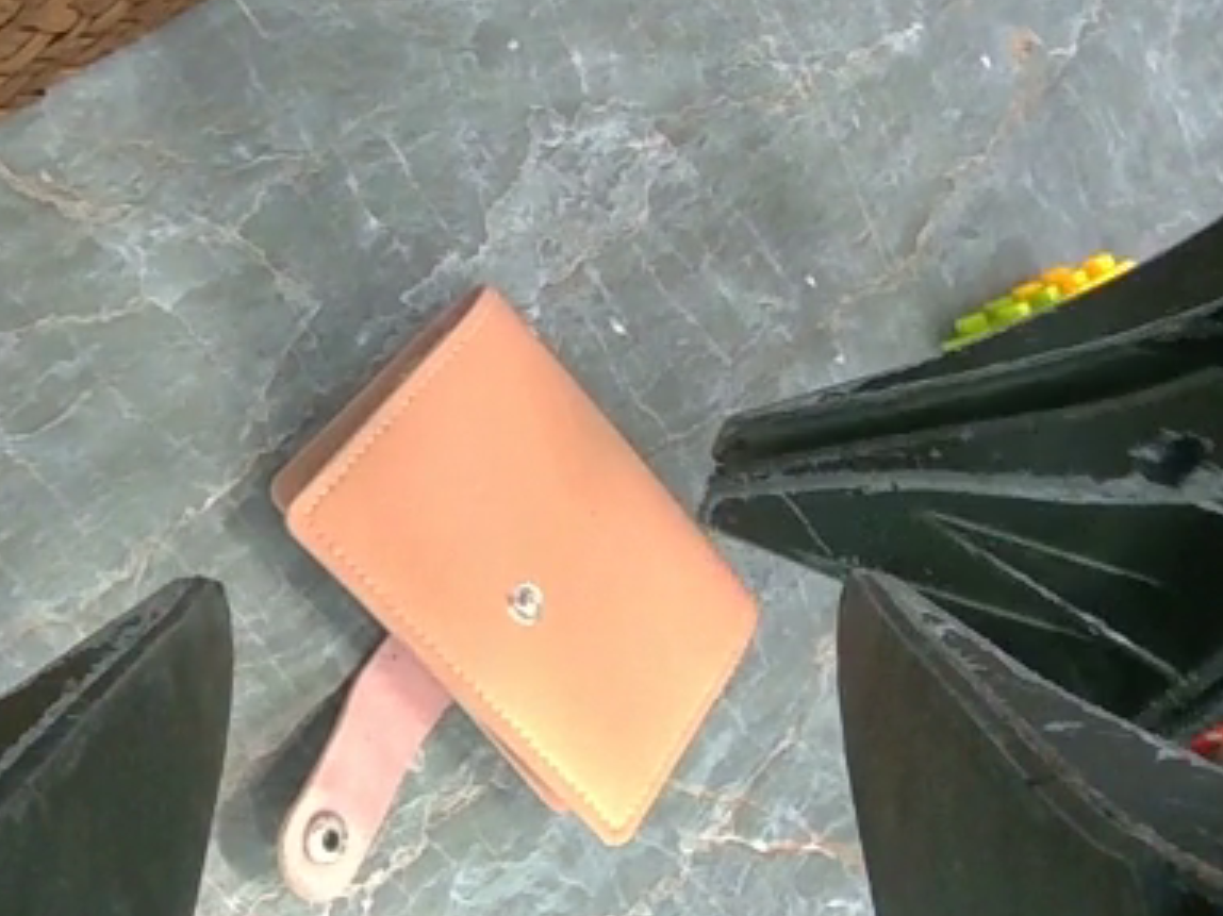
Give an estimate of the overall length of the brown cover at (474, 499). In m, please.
0.11 meters
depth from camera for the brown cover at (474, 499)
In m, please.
0.29 meters
